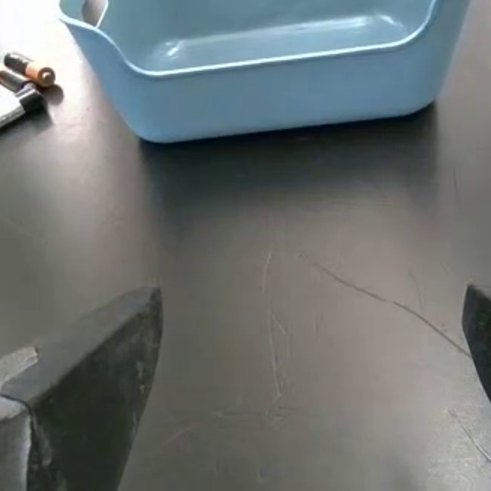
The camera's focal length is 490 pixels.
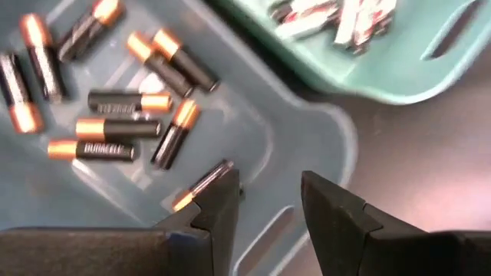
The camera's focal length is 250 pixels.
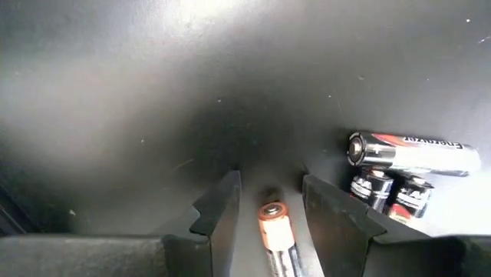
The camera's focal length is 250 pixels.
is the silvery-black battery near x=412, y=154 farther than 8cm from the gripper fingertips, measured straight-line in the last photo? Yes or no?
no

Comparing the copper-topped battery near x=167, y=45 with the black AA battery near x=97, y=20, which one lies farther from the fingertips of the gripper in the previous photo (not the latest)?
the black AA battery

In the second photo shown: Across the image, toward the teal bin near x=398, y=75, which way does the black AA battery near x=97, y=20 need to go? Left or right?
right

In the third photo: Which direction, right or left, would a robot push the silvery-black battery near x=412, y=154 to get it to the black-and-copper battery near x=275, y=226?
left

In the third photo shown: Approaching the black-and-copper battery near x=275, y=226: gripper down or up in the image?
down

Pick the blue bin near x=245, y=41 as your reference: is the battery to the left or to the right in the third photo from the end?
left

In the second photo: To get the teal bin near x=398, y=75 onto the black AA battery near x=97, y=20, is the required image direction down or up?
up

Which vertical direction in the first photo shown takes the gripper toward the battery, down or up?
up

